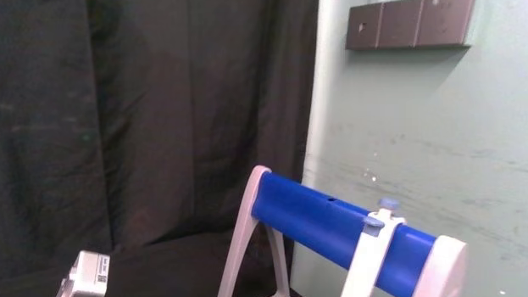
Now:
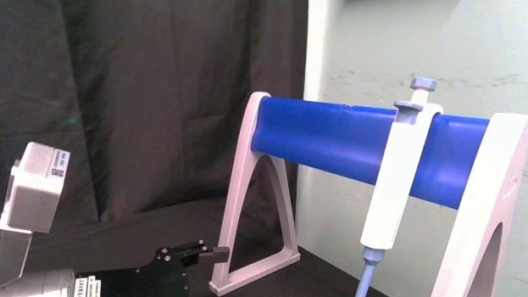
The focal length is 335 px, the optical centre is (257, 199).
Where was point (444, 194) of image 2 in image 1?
[401, 290]
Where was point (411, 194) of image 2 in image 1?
[376, 286]
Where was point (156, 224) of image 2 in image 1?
[164, 257]
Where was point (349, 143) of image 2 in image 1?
[331, 231]
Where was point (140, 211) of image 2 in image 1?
[150, 243]
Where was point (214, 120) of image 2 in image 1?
[222, 163]
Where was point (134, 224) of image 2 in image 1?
[144, 256]
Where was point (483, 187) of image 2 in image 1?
[427, 295]
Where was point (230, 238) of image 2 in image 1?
[229, 288]
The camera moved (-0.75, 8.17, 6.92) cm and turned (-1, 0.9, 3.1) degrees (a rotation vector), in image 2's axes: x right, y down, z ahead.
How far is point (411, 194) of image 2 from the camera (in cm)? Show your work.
Match in image 1: (376, 286)
Lens distortion: small
With the camera's turn undone = (376, 286) rotated by (1, -0.9, -3.1) degrees = (374, 273)
Disparity in y = 273 - 194 = 79 px
Pixels from centre = 273 - 199 = 74 px
Depth = (focal length · move down - pixels from centre · move ahead) / disparity = (335 · 8.17 - 74 · 6.92) / 79 = (2736.95 - 512.08) / 79 = 2224.87 / 79 = 28.2 cm
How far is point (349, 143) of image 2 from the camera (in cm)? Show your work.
Match in image 1: (331, 231)
Lens distortion: small
With the camera's turn undone = (331, 231) rotated by (1, -0.9, -3.1) degrees = (327, 221)
Disparity in y = 221 - 143 = 78 px
Pixels from centre = 221 - 199 = 22 px
Depth = (focal length · move down - pixels from centre · move ahead) / disparity = (335 · 8.17 - 22 · 6.92) / 78 = (2736.95 - 152.24) / 78 = 2584.71 / 78 = 33.1 cm
